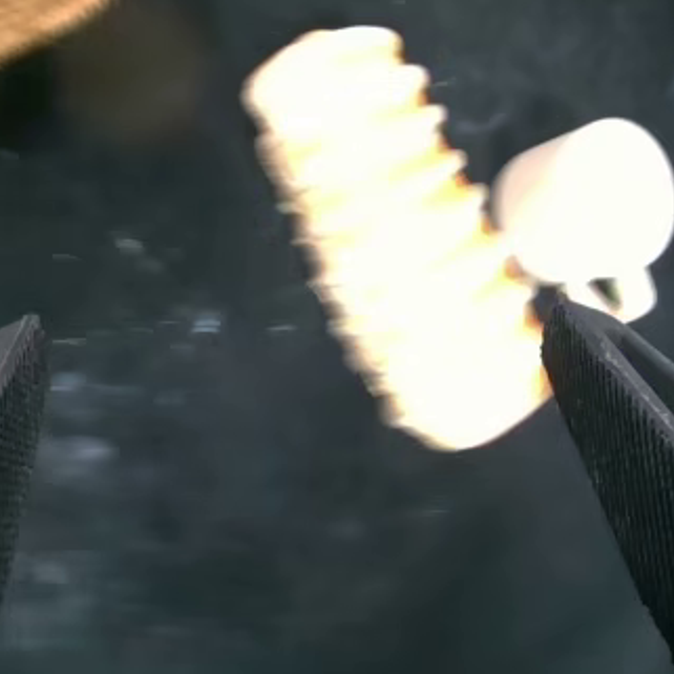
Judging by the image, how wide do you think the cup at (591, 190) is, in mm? 66mm
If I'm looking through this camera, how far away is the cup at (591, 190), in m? 0.242m
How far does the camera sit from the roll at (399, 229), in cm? 21.7cm
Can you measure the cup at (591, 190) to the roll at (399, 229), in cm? 8.1cm
